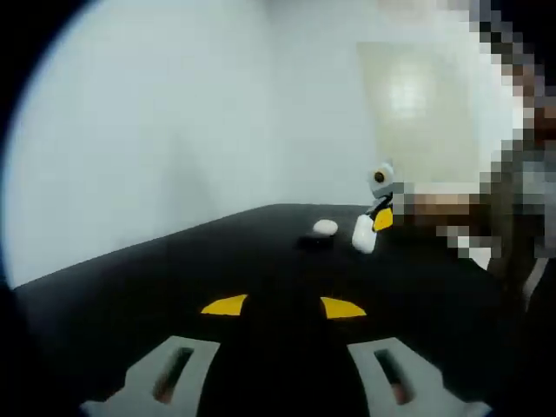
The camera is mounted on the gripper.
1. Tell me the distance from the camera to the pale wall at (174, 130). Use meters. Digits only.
0.423
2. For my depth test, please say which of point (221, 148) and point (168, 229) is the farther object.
point (221, 148)
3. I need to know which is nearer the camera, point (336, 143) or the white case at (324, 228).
white case at (324, 228)
